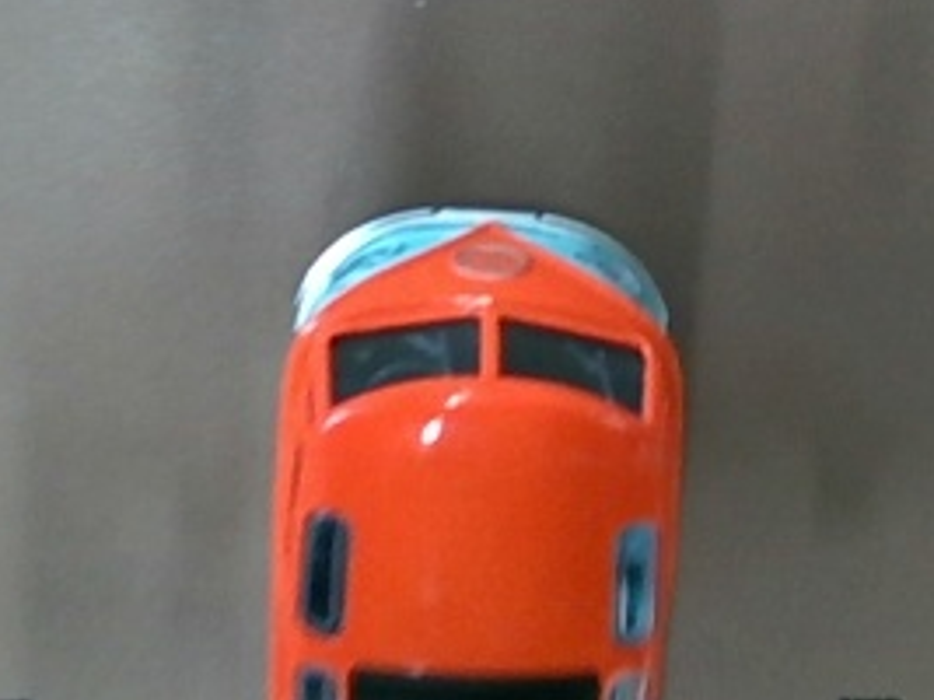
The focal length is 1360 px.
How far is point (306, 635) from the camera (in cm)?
15.1
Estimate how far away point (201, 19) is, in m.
0.188
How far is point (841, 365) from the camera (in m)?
0.202
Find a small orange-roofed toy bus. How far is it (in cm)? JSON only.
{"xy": [487, 390], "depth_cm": 14.7}
